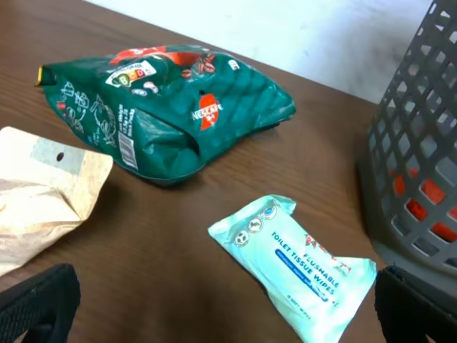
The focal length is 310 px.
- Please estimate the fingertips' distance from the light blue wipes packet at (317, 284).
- 14.8 centimetres.
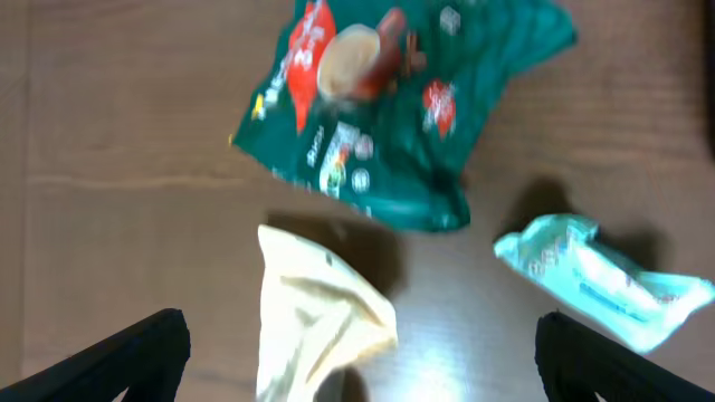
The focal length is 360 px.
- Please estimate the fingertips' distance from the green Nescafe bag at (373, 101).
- 17.8 centimetres.
